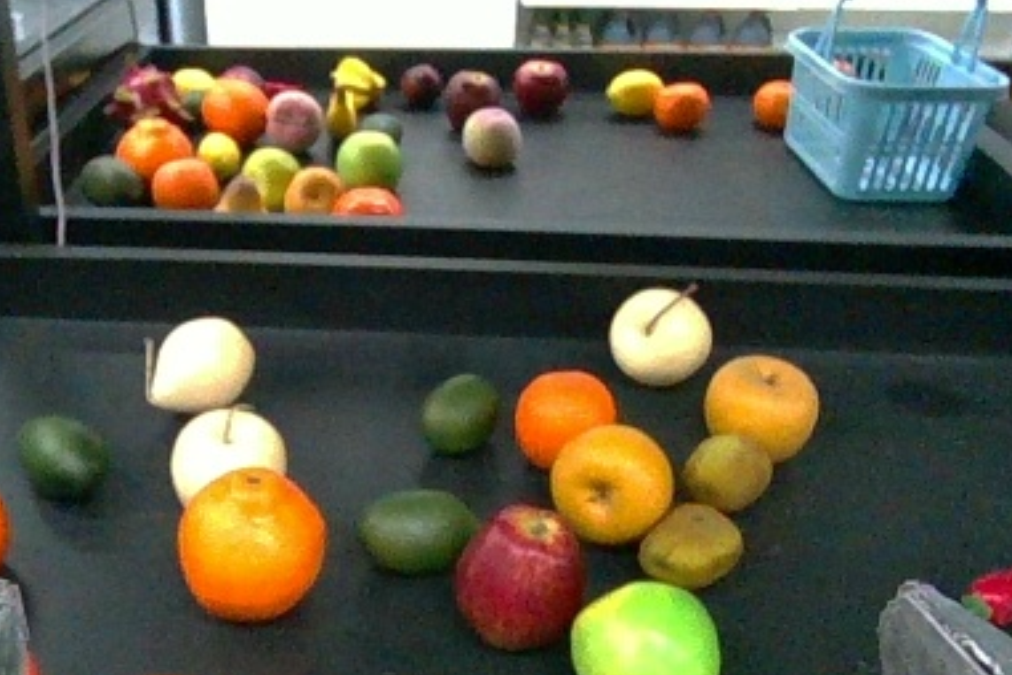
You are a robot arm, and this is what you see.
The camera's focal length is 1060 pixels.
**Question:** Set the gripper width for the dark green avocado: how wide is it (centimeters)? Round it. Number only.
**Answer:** 7

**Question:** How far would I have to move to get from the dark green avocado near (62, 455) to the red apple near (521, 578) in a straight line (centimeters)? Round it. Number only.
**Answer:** 35

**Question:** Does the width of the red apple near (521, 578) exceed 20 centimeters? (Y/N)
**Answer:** N

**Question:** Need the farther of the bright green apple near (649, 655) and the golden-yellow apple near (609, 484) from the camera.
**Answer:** golden-yellow apple

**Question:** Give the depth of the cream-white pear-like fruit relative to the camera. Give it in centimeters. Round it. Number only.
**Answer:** 89

